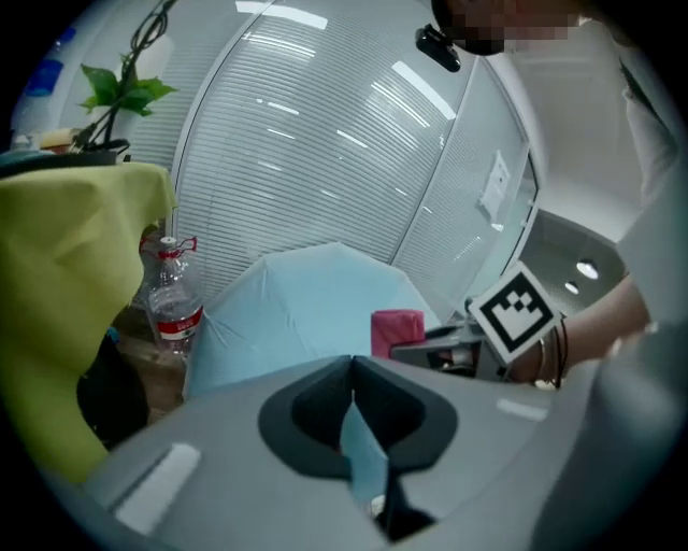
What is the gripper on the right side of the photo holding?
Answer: It is holding a pink piece of what looks like folded cloth.
Please report the distance between the lens and the pink cloth at 398,329. A rough figure will do. Reply in plain English.
Answer: The pink cloth at 398,329 sits 21 cm from the camera.
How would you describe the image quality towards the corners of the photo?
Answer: The wide-angle view is strongly curved and fades to black at the corners.
Estimate the distance that separates the pink cloth at 398,329 and the spot at 248,299. A rough figure will do. Reply in plain English.
Answer: The actual distance between the pink cloth at 398,329 and the spot at 248,299 is close to 39 cm.
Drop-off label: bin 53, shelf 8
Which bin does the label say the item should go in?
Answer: Bin 53
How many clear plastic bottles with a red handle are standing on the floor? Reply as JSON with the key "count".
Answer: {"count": 1}
What is the depth value of the spot at 369,186? A rough figure will do. Reply in plain English.
Answer: The camera is separated from the spot at 369,186 by 70 cm.
